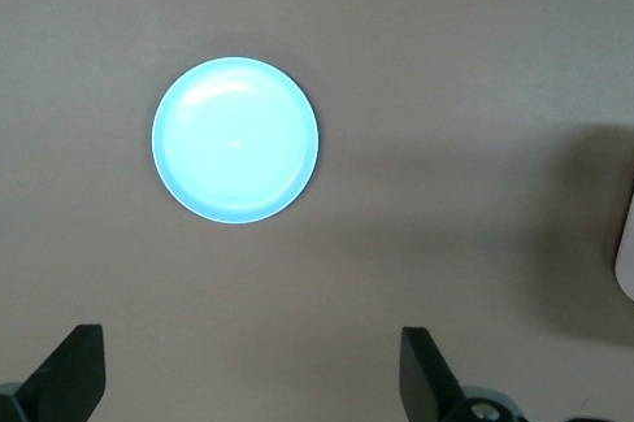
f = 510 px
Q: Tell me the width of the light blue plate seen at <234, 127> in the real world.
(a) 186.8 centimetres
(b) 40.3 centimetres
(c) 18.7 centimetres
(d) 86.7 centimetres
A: (c) 18.7 centimetres
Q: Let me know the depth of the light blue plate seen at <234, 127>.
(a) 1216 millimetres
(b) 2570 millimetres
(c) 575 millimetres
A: (c) 575 millimetres
